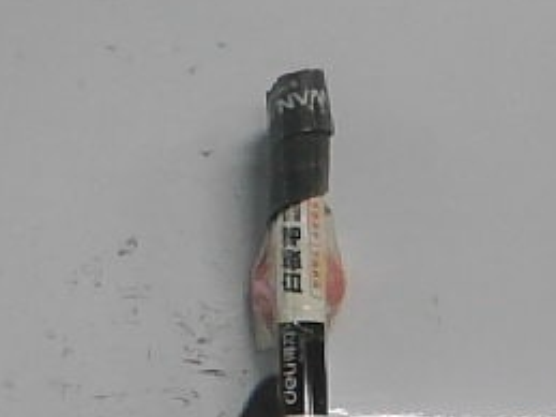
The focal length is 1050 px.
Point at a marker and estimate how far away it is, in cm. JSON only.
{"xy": [297, 278], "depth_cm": 31.7}
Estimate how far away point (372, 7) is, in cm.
36.0
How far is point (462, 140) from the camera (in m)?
0.351
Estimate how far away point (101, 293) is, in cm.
34.4
